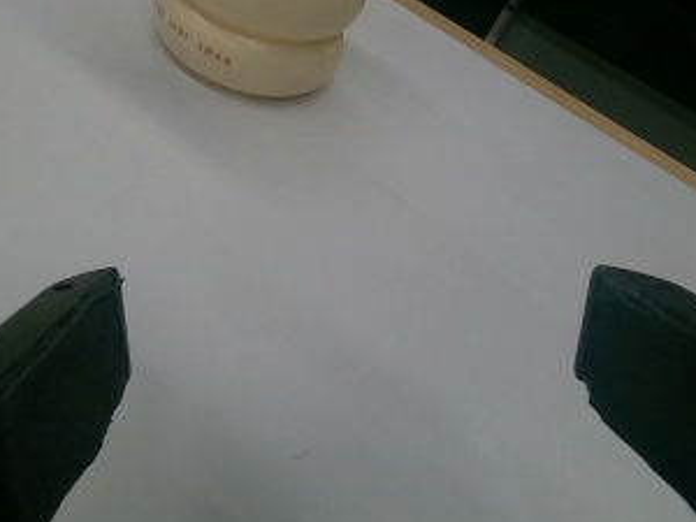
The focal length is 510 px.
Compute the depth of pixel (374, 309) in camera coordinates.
about 0.200 m

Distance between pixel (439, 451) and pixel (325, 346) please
about 0.051 m

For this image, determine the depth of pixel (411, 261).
about 0.227 m

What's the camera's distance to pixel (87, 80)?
about 0.218 m

